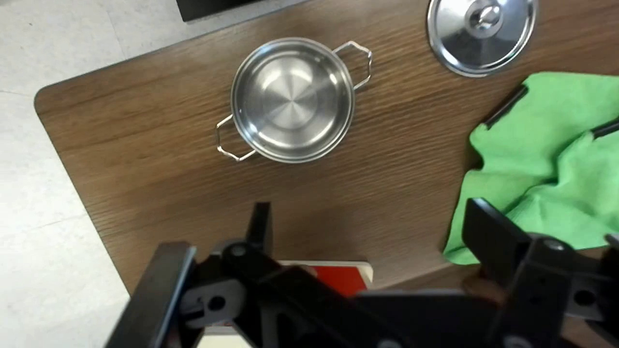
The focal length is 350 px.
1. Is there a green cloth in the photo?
Yes, a green cloth lies on the right side of the photo.
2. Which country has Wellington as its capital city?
Wellington is the capital city of New Zealand.
3. What's the camera's distance to pixel column 233, row 64? (Unit: centimeters) Leave out the unit.
30.3
4. Give an estimate of the distance between pixel column 43, row 277 and the steel pot located at column 292, row 100. (Unit: centimeters) Leave out the unit.
117.9
5. What distance separates pixel column 142, row 194 from the camera? (Unit: centimeters) Leave out the unit.
32.7
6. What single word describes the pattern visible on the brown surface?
Woodgrain
7. For the steel pot located at column 292, row 100 and pixel column 516, row 228, whose distance to the camera is larger?
steel pot located at column 292, row 100
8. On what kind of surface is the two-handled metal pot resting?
The pot is resting on a brown board or tabletop with rounded corners.
